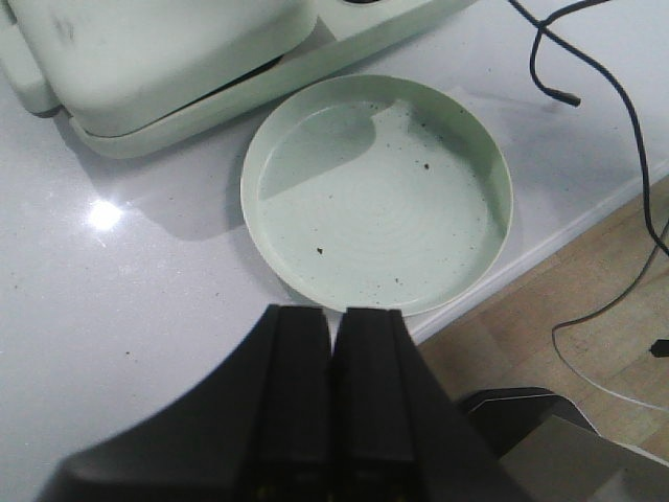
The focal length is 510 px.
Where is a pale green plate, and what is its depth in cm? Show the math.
Position in the image: (376, 192)
Opposite edges: (240, 185), (512, 202)
Span in the image = √((512 - 240)² + (202 - 185)²) = 273 px
Real span ≈ 18.8 cm
Depth = focal length · real span / span in the image = 510 · 18.8 / 273 = 35.1 cm
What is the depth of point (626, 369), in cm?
108.0
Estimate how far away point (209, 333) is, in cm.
32.9
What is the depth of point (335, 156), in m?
0.38
